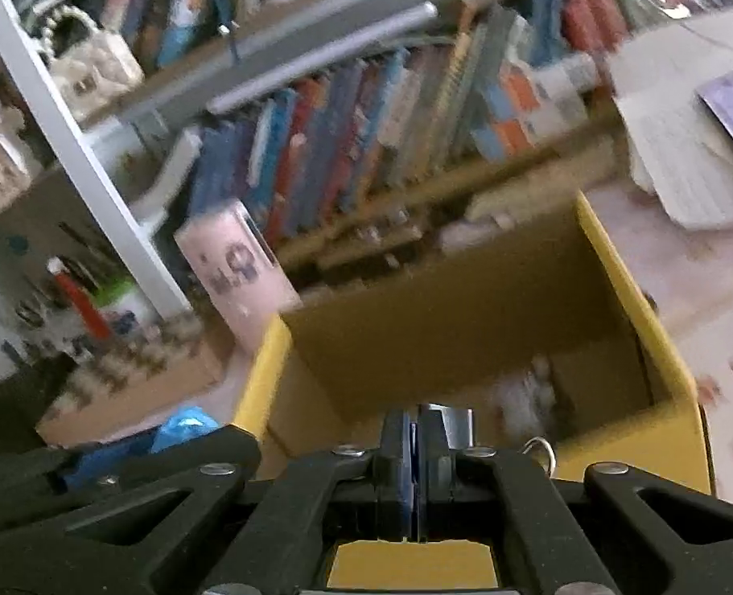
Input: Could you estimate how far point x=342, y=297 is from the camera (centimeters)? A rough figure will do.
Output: Somewhere near 43 cm.
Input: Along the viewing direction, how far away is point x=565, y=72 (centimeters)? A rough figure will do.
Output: Around 70 cm.
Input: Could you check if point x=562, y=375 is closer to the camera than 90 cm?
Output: Yes.
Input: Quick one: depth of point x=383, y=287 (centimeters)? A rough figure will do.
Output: Its depth is about 42 cm.
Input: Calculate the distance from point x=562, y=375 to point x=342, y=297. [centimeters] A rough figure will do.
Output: Just about 17 cm.
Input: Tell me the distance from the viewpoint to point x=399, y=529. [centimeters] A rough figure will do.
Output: About 9 cm from the camera.
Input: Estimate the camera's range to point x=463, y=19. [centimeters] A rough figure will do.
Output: Looks like 71 cm.
